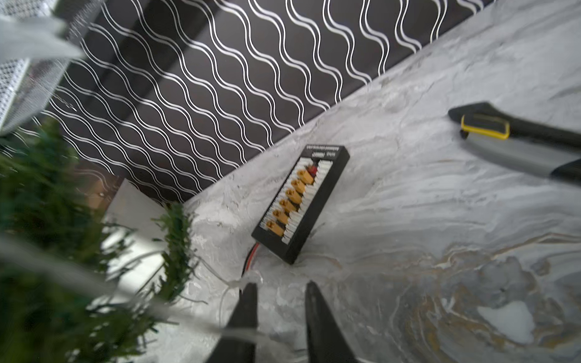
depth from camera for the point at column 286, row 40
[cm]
34.5 centimetres
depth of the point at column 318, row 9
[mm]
317 millimetres
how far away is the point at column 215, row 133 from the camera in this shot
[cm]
46.4 centimetres
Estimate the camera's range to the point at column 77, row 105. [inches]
16.9 inches
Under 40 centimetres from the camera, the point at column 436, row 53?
yes
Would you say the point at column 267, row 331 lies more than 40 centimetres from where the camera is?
no
